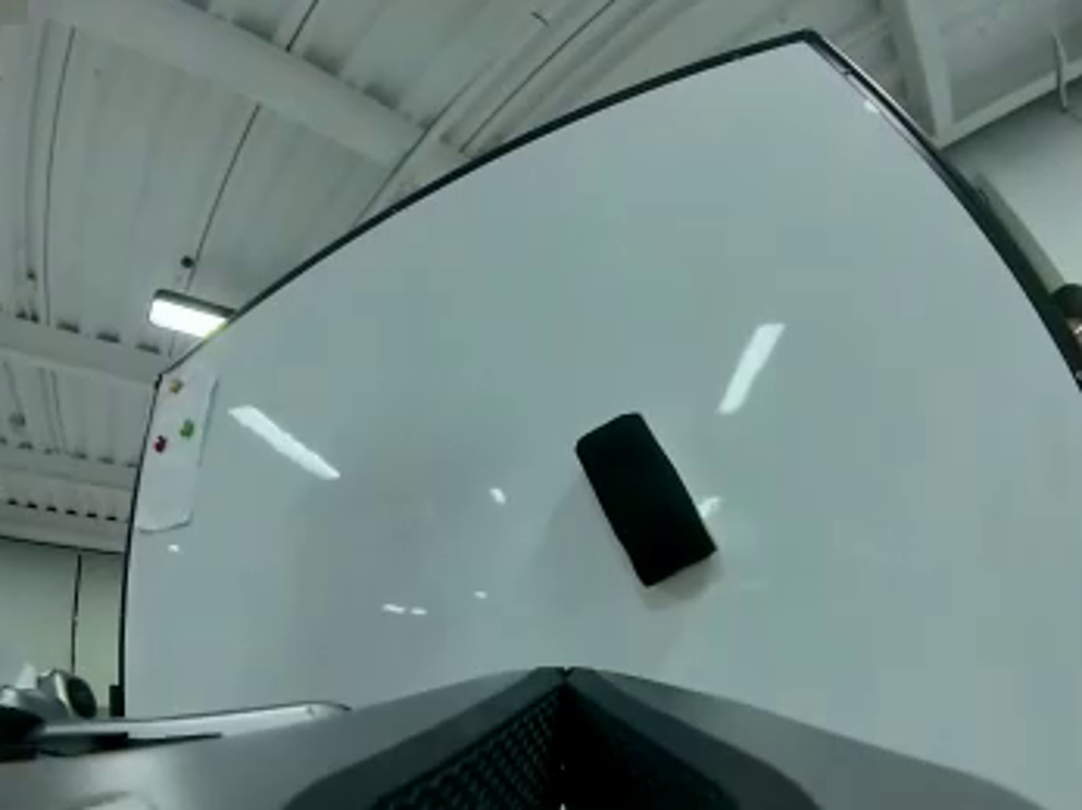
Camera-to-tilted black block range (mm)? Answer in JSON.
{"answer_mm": 294}
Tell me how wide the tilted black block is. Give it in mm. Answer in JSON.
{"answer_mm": 53}
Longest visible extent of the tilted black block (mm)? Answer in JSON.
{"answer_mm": 110}
